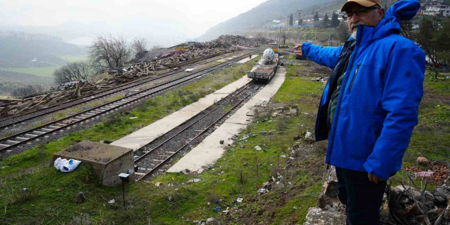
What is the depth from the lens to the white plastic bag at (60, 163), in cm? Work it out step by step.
Opposite edges: (55, 168), (66, 158)
Physical size parallel to the image plane: about 30.5 cm
Size in pixels = sqrt((66 - 55)^2 + (168 - 158)^2) = 15 px
Focal length: about 280 px
Distance from the camera = focal length * physical size / size in pixels = 280 * 30.5 / 15 = 569.3 cm
